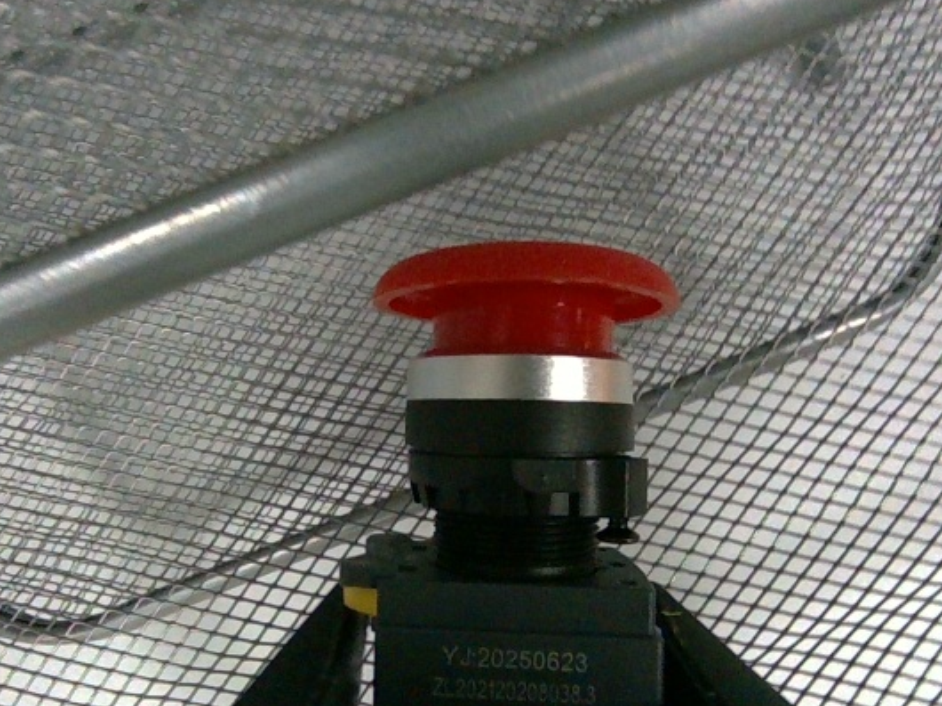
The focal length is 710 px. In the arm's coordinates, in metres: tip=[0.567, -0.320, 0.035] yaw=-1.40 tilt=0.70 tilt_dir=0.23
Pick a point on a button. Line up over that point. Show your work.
Button: at (519, 436)
Spot straight below the gripper: (488, 577)
Offset right in the image ≈ 0.002 m
Offset up in the image ≈ 0.016 m
Image right, in the arm's axes = (cos(yaw), sin(yaw)) = (cos(-1.40), sin(-1.40)) = (0.170, -0.985)
Image up, in the arm's axes = (-sin(yaw), cos(yaw)) = (0.985, 0.170)
Move = offset right × image right + offset up × image up = 0.002 × (0.170, -0.985) + 0.016 × (0.985, 0.170) = (0.016, 0.001) m
Target = tip + move = (0.567, -0.320) + (0.016, 0.001) = (0.583, -0.319) m
Distance to move = √(0.016² + 0.001²) = 0.016 m
Lined up before the move (within 0.02 m)? 0.016 < 0.02, so yes
